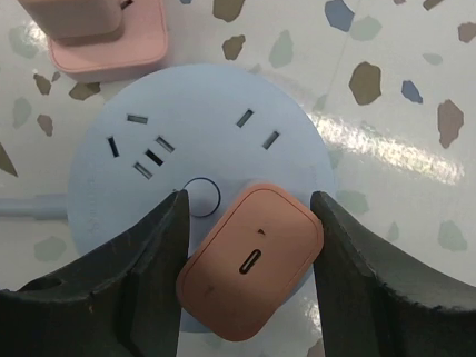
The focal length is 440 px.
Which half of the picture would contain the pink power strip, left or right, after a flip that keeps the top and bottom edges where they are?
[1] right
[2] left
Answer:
1
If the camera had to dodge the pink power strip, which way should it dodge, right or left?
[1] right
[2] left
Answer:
1
